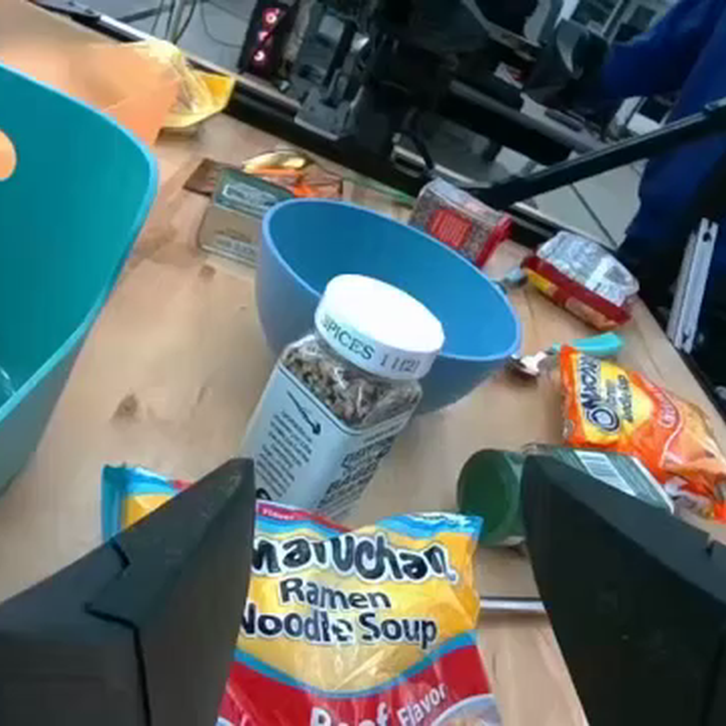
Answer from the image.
**In image coordinates where x increases rightward, what sign, positive or negative, does the horizontal displacement from the packet at x=624, y=416 to the spice jar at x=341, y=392 have?
A) negative
B) positive**
A

**Which way does the packet at x=624, y=416 travel if it's shoved outward, away from the photo's middle, left or right?
A) right
B) left**
A

**To get the packet at x=624, y=416 sharp after focusing on the spice jar, would the focus have to move closer in?
A) no
B) yes**
A

**Would the camera flash's light be weaker by the time it reached the spice jar than at the packet at x=624, y=416?
A) no
B) yes**
A

